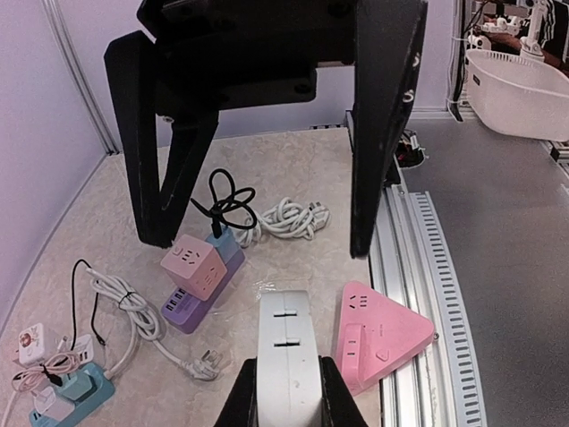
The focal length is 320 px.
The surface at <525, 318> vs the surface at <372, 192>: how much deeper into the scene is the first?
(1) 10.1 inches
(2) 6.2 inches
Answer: 1
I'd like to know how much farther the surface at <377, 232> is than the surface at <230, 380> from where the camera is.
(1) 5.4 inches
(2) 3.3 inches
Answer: 1
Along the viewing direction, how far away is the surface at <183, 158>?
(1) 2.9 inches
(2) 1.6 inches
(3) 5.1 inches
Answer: 3
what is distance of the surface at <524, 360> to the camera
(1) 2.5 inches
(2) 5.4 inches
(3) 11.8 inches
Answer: 3
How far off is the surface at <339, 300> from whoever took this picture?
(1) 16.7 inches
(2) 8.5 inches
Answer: 1
